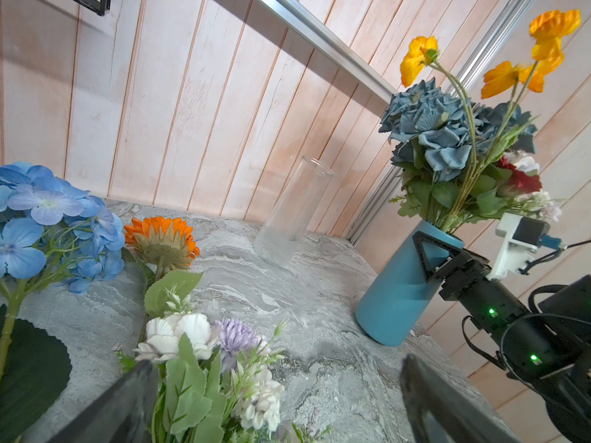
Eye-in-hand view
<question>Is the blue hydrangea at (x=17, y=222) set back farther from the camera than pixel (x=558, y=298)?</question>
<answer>no</answer>
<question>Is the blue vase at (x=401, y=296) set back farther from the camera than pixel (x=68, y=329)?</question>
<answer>yes</answer>
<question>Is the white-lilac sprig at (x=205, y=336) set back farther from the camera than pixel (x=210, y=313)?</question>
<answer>no</answer>
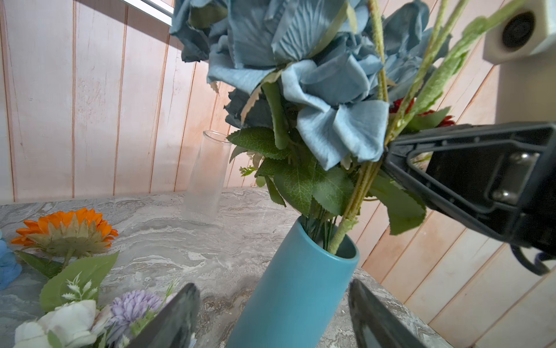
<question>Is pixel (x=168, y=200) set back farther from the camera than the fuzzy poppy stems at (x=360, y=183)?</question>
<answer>yes</answer>
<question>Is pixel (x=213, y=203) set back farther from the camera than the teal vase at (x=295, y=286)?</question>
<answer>yes</answer>
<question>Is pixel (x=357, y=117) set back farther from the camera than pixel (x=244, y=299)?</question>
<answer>no</answer>
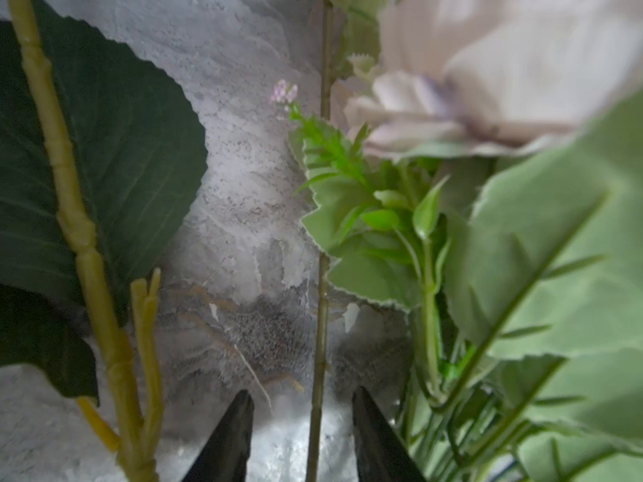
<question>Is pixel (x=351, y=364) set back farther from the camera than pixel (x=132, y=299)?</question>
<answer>yes</answer>
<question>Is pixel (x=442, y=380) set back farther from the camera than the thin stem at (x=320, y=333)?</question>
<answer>no</answer>
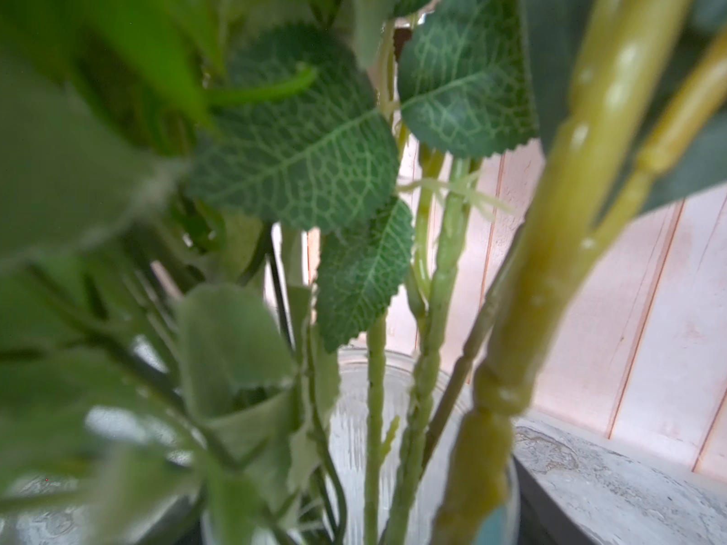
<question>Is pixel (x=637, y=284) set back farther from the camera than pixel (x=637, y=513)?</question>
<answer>yes</answer>
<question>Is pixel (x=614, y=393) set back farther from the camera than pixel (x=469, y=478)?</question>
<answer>yes</answer>
